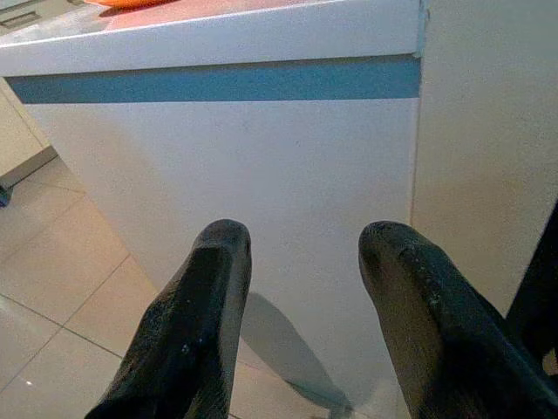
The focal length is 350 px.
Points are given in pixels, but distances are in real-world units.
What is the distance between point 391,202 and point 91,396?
0.916m

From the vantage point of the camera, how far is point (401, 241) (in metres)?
0.083

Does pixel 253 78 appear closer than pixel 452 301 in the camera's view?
No

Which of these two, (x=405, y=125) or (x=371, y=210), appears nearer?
(x=405, y=125)

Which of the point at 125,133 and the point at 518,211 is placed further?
the point at 125,133

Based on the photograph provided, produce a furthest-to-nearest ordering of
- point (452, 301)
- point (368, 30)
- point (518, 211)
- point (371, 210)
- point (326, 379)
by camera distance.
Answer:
point (326, 379), point (371, 210), point (518, 211), point (368, 30), point (452, 301)

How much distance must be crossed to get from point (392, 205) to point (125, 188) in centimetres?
40.2

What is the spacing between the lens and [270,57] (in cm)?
26.0

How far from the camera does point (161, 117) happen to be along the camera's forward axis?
390mm

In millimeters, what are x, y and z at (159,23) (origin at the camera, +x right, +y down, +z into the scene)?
(-100, -150, 295)

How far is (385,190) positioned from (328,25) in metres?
0.147

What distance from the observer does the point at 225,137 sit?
36.0 cm

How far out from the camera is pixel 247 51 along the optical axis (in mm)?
267

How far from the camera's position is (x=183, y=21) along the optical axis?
10.99 inches

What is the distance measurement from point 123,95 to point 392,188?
309 millimetres

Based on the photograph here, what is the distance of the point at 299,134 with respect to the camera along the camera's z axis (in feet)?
1.026

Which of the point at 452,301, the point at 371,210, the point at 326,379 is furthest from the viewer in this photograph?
the point at 326,379

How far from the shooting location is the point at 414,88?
24.2cm

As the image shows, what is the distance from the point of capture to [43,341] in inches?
39.42

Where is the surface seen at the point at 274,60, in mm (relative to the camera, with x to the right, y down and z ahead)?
(-4, -105, 262)

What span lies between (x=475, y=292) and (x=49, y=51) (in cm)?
47.0

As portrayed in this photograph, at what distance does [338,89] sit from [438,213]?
0.136 m

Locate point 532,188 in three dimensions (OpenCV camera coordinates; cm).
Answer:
(18.0, -0.9, 24.9)
